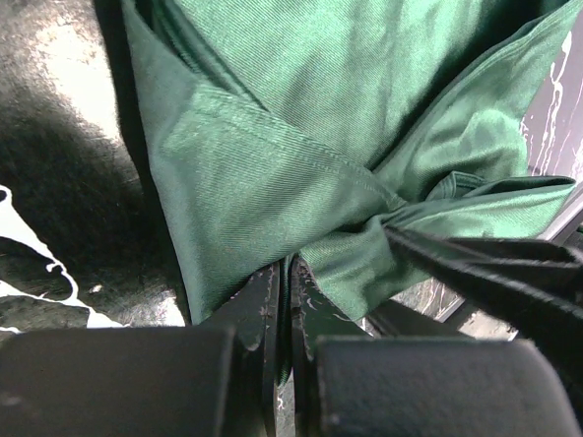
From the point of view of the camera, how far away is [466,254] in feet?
0.518

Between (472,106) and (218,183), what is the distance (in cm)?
15.6

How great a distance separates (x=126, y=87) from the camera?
3.86 inches

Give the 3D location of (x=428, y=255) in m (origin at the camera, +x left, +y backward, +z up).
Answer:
(-0.056, -0.156, -0.015)

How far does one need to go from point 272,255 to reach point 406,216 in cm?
7.8

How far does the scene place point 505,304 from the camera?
0.129 metres

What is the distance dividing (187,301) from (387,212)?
0.328 ft

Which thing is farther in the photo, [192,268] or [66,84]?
[192,268]

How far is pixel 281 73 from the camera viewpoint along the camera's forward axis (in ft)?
0.427

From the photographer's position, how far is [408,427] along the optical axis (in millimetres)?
37

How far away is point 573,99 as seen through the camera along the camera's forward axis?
0.311 metres

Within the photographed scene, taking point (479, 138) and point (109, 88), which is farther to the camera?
point (479, 138)

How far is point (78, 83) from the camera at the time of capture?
9.1 cm

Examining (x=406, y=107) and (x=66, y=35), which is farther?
(x=406, y=107)

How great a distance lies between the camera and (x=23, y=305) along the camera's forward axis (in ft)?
0.333

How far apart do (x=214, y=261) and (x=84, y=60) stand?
0.225 ft

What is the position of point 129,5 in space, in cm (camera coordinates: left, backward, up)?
(3.9, -9.1, 5.1)
